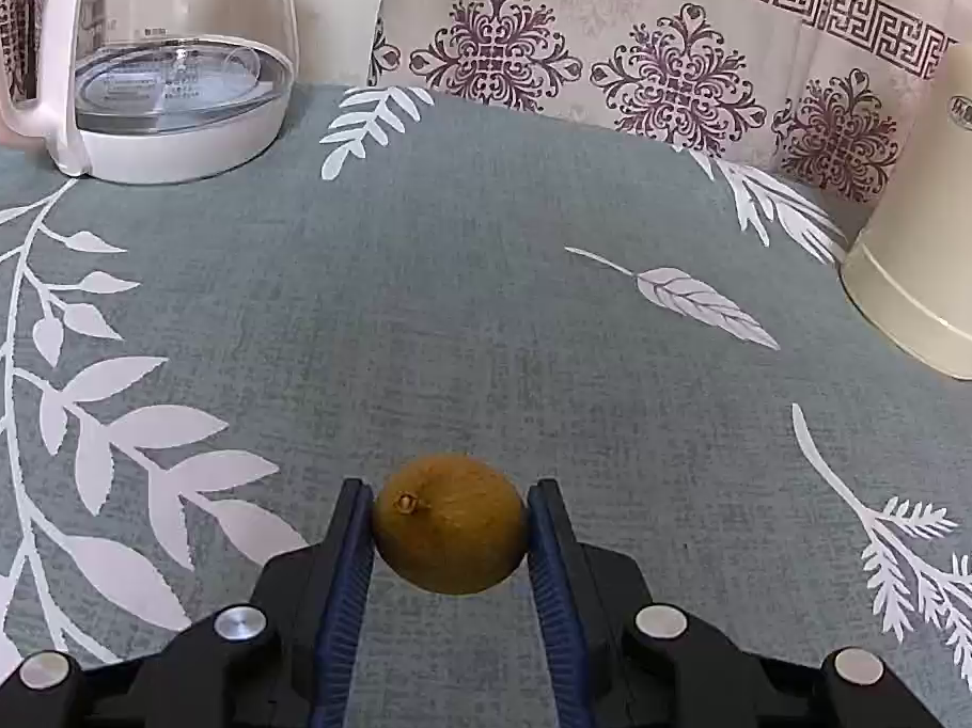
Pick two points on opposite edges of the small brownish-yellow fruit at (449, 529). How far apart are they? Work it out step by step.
Physical size ≈ 2.6 cm
Edge pixels: (449, 454), (449, 594)
Size in pixels = 594 - 454 = 140 px
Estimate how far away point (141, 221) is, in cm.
28.3
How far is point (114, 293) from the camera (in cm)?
23.9
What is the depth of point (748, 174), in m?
0.441
